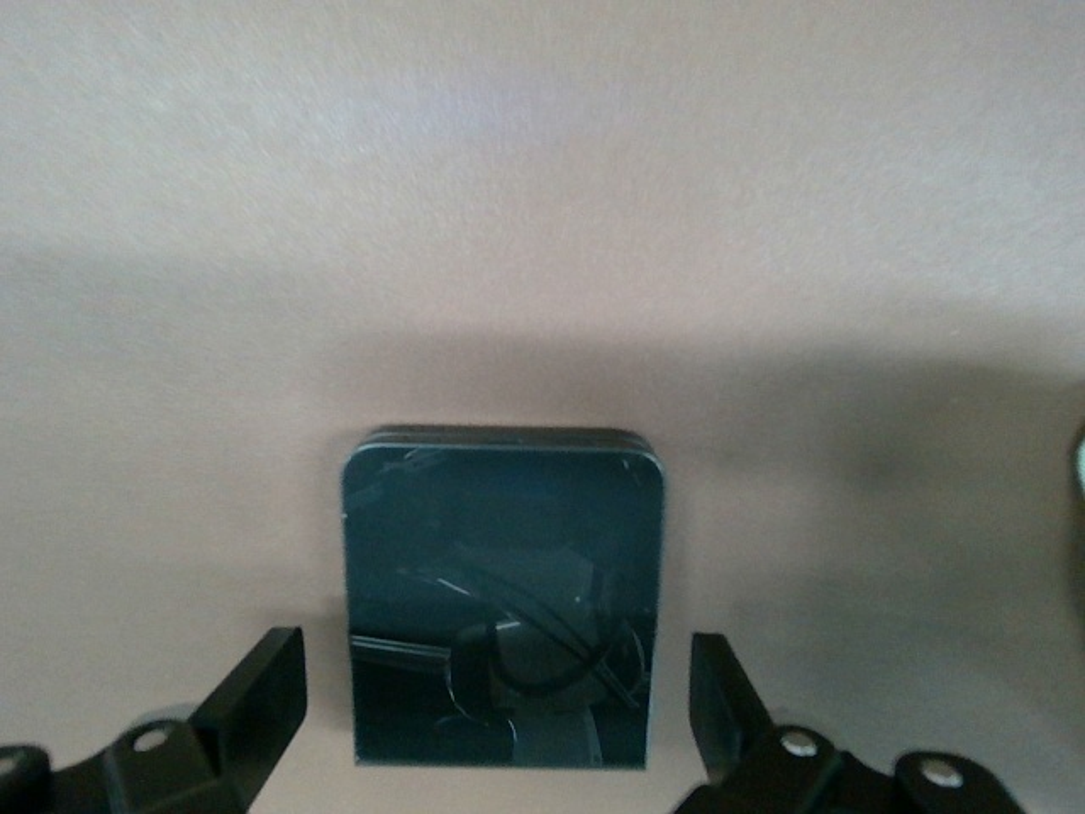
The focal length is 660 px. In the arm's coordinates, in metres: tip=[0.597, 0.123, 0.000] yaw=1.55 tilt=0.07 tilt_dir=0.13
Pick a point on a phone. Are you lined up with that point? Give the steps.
Phone: pixel (500, 596)
Where the gripper would land: (503, 648)
Offset right in the image: about 0.001 m
Offset up in the image: about 0.019 m
Image right, in the arm's axes = (cos(yaw), sin(yaw)) = (cos(1.55), sin(1.55)) = (0.021, 1.000)
Image up, in the arm's axes = (-sin(yaw), cos(yaw)) = (-1.000, 0.021)
Move = offset right * image right + offset up * image up = 0.001 * (0.021, 1.000) + 0.019 * (-1.000, 0.021) = (-0.019, 0.001) m
New position = tip + move = (0.597, 0.123) + (-0.019, 0.001) = (0.578, 0.124) m
Distance to move = sqrt((-0.019)^2 + 0.001^2) = 0.019 m
Lined up (within 0.02 m)? 0.019 < 0.02, so yes
